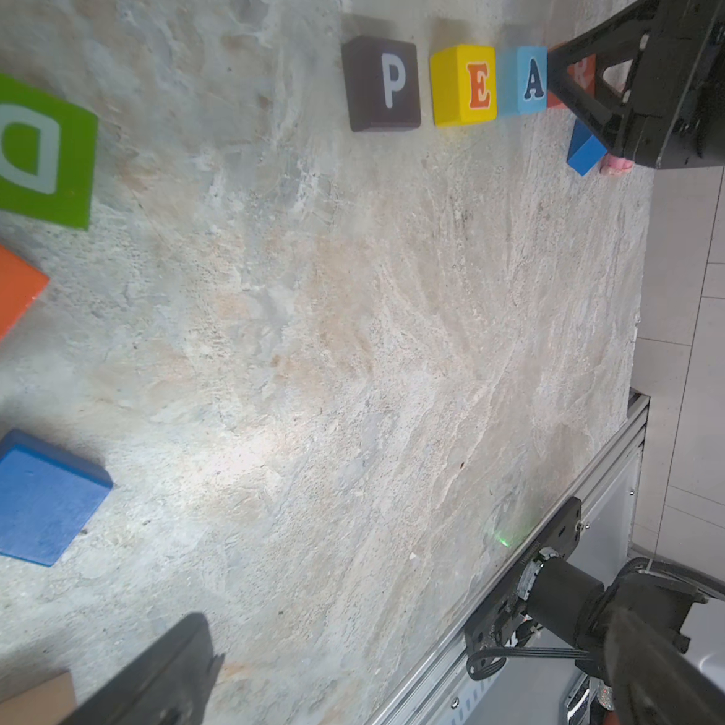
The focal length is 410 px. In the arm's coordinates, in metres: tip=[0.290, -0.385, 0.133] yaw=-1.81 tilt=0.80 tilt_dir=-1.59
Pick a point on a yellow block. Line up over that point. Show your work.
Yellow block: pixel (459, 65)
Going straight down, the gripper lands at: (213, 454)
Gap right in the image ≈ 0.120 m
Gap up in the image ≈ 0.151 m
Image right, in the arm's axes = (cos(yaw), sin(yaw)) = (cos(-1.81), sin(-1.81)) = (-0.237, -0.972)
Image up, in the arm's axes = (-sin(yaw), cos(yaw)) = (0.972, -0.237)
Move = gap right × image right + gap up × image up = 0.120 × (-0.237, -0.972) + 0.151 × (0.972, -0.237) = (0.118, -0.152) m
New position = tip + move = (0.290, -0.385) + (0.118, -0.152) = (0.408, -0.537) m
Length of the move = √(0.118² + (-0.152)²) = 0.192 m
Lined up to begin with (within 0.02 m)? 0.192 ≥ 0.02, so no
